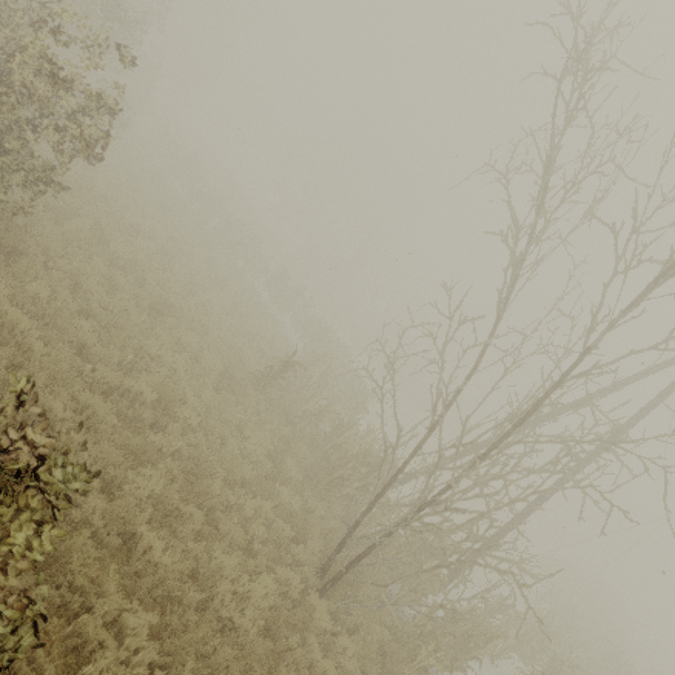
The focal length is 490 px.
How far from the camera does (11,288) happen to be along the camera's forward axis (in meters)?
8.33

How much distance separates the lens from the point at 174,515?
749cm

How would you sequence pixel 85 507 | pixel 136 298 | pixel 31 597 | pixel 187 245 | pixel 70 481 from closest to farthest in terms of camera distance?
pixel 31 597, pixel 70 481, pixel 85 507, pixel 136 298, pixel 187 245

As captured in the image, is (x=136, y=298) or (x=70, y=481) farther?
(x=136, y=298)

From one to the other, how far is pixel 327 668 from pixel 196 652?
242cm

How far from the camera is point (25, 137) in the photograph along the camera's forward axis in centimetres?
878

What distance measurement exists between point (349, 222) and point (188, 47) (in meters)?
25.7

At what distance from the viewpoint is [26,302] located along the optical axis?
8.67 metres

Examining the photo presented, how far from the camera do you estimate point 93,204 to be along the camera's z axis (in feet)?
49.1

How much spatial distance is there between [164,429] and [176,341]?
3.15 m

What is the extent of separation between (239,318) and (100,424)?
10.8 meters

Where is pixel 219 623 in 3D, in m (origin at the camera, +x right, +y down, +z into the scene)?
(-1.67, 4.03, 6.54)

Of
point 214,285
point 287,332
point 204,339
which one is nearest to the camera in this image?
point 204,339

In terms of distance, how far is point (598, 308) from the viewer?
8667 mm

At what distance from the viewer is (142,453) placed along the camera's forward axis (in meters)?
8.25

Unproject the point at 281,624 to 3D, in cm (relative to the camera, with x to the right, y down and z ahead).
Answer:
(-89, 454, 734)

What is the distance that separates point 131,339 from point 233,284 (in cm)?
1150

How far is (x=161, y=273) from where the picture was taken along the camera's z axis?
14.5m

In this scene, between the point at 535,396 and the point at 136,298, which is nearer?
the point at 535,396

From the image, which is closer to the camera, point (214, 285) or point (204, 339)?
point (204, 339)
